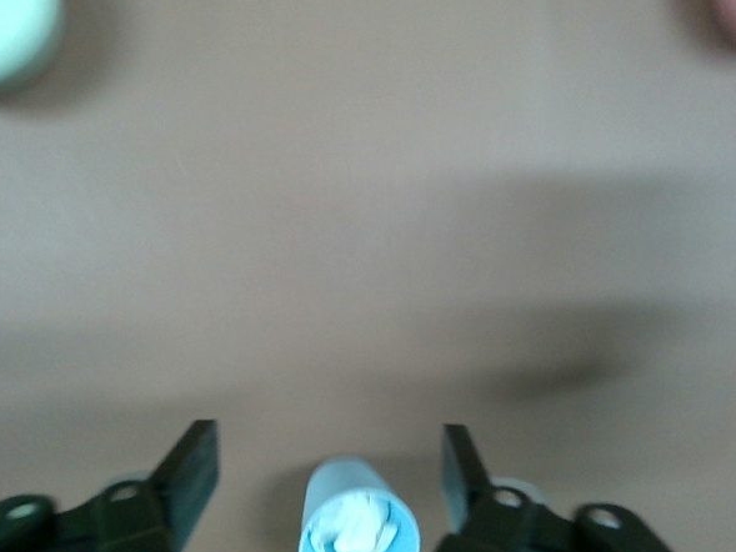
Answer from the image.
Checking: how far is pixel (235, 385) from my camera right now?
358 mm.
Looking at this photo, what's the depth of pixel (310, 385)?
367 mm.
Between pixel (604, 58) and pixel (163, 44), what's the distance?
349 mm.
Please tell me the depth of pixel (351, 455) as seen from the camera.
374 mm.
Is pixel (604, 58) nearer to the point the photo was taken from than pixel (163, 44)? Return a boolean.
False
How far back from the lens is pixel (25, 81)?
325 mm.
How long would a straight line from pixel (46, 450) to pixel (235, 385) be?
137 mm.
What is the distance between the camera and pixel (46, 450)?
336 mm.
